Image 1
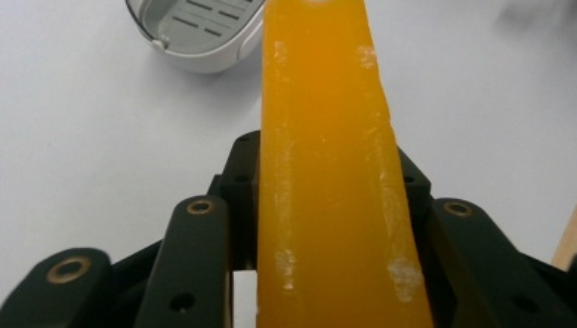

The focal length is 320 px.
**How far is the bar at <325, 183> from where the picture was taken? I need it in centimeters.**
approx. 7.8 cm

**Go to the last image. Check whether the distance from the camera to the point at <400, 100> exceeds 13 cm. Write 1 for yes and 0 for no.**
1

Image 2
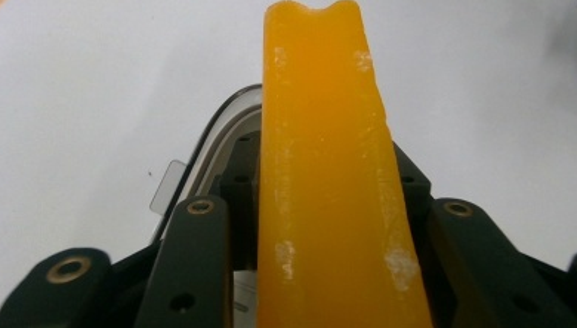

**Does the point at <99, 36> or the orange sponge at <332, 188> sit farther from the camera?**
the point at <99, 36>

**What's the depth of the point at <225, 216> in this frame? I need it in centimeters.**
approx. 7.5 cm

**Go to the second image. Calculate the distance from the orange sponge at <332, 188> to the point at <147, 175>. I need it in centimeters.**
approx. 13.6 cm

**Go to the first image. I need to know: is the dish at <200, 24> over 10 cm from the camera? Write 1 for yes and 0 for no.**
1

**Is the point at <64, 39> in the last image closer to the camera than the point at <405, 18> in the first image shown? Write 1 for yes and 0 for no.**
1

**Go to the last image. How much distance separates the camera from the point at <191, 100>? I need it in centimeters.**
approx. 19.6 cm

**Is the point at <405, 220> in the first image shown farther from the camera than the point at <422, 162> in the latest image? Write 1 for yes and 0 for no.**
0

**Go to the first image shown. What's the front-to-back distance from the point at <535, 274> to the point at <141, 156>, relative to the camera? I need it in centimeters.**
approx. 17.4 cm

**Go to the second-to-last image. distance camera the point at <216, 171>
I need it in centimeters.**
approx. 23.2 cm

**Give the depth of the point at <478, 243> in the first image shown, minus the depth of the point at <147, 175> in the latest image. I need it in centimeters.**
-11.4 cm

